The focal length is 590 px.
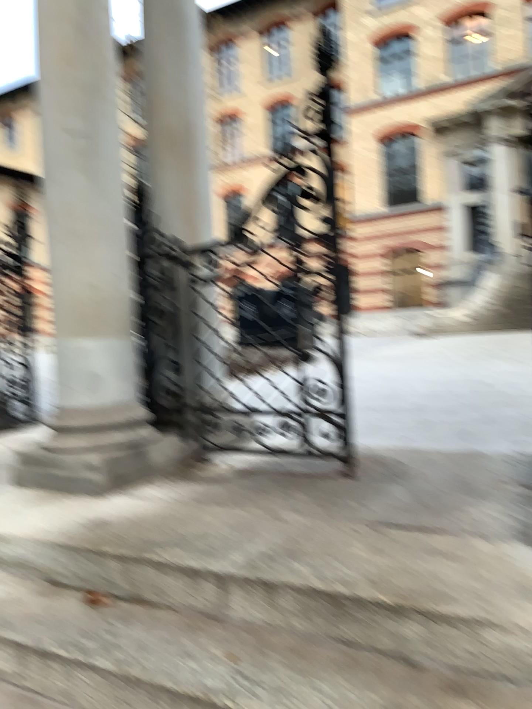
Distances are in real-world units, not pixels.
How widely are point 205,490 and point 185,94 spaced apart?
221cm

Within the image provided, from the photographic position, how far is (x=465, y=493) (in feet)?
7.21

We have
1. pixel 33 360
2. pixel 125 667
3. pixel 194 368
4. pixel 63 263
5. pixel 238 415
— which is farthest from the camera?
pixel 33 360

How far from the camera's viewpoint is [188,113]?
3.32 metres

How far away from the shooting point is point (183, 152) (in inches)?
130

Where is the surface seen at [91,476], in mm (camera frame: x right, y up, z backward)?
(-742, -555, -2529)

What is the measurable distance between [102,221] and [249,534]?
1.59 metres

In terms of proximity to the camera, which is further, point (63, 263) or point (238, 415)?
point (238, 415)

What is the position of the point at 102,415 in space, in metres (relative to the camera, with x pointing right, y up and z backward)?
(-0.73, -0.31, -2.64)

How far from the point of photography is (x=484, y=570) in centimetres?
151

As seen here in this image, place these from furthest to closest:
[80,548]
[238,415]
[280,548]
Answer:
[238,415], [80,548], [280,548]

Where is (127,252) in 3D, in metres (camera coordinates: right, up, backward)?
(-0.65, 0.45, -2.82)

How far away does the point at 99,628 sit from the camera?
5.24 feet

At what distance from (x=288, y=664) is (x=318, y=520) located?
23.6 inches

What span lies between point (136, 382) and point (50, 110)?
1283mm

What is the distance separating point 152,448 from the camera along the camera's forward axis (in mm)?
2908

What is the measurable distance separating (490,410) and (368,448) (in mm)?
1351

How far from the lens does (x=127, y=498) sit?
2.36 m

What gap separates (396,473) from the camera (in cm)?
253

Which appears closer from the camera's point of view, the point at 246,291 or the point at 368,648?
the point at 368,648

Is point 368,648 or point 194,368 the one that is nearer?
point 368,648

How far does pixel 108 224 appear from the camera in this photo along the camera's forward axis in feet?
8.91

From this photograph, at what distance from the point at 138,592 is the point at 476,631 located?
3.17 feet
